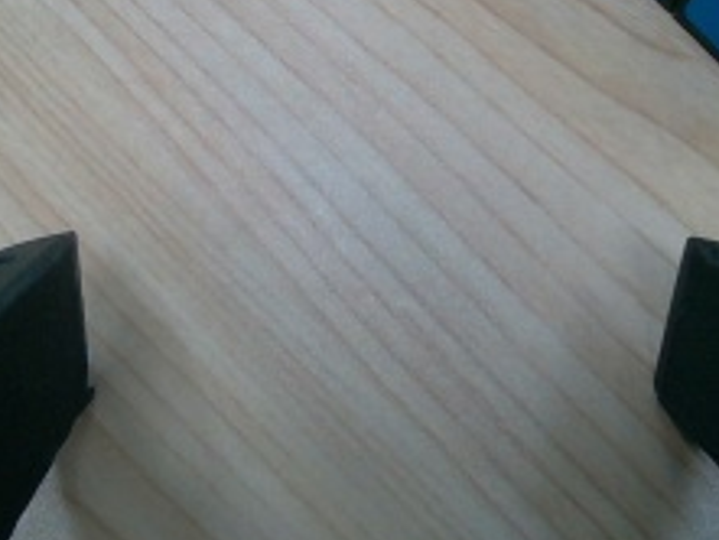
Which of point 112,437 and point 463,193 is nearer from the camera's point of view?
point 112,437

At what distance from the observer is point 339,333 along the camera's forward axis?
0.104 m

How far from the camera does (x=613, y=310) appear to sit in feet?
0.358

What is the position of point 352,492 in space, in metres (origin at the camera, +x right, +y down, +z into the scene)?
(-0.001, 0.029, 0.095)

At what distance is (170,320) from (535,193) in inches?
2.42

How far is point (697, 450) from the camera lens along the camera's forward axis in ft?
0.331

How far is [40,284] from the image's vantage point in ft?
0.246

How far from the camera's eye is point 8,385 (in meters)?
0.069

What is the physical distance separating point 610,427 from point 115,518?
2.68 inches

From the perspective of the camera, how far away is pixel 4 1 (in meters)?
0.129

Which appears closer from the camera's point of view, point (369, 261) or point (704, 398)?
point (704, 398)

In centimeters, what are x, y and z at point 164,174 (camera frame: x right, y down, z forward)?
(-3.2, -1.6, 11.4)

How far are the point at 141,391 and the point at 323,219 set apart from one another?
38 mm

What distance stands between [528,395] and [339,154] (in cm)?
4.8

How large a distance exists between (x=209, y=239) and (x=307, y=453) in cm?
3.6

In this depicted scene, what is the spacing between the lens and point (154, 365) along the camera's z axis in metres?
0.100

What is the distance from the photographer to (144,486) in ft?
0.306

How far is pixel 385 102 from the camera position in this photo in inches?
4.86

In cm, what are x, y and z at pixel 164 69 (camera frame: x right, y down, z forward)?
(-3.5, -3.6, 12.4)

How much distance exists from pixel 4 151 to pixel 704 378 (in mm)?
108
